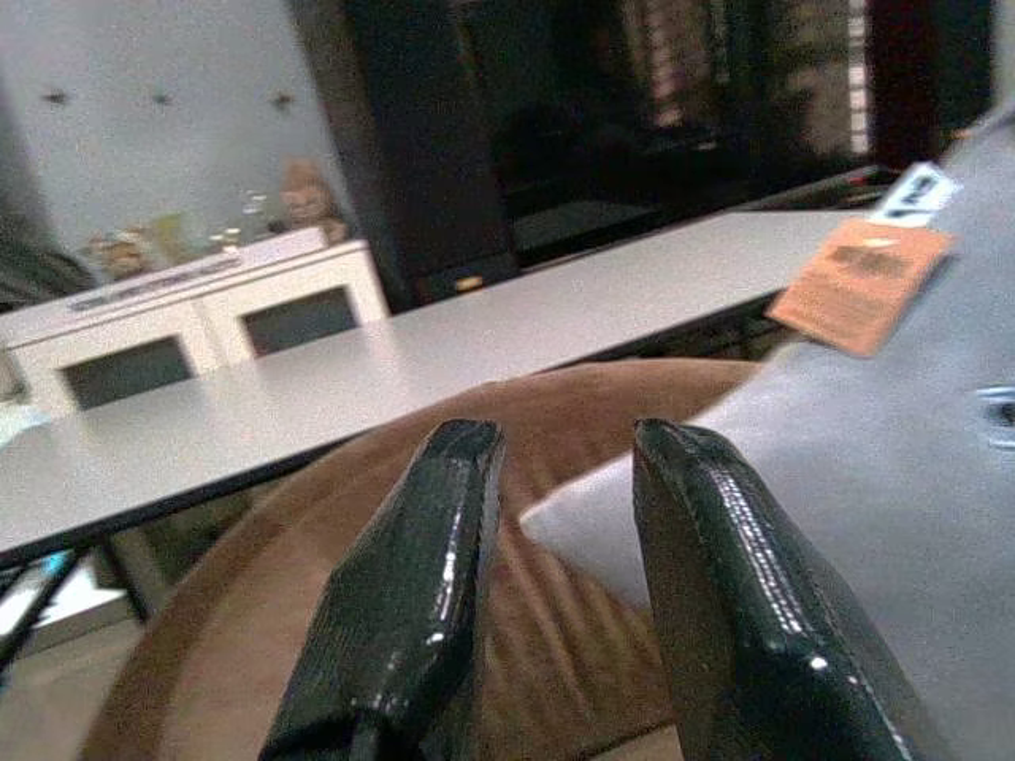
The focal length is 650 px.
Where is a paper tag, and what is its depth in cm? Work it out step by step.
Pixel: (847, 300)
Endpoints: (817, 338), (893, 226)
Apparent size = √((893 - 817)² + (338 - 226)²) = 135 px
Physical size ≈ 5.1 cm
Distance from the camera = focal length · physical size / apparent size = 650 · 5.1 / 135 = 24.6 cm
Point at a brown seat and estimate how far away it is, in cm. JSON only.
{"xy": [573, 677], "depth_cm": 63.6}
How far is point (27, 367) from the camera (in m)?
1.170
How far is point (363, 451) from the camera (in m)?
0.683
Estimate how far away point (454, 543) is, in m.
0.067
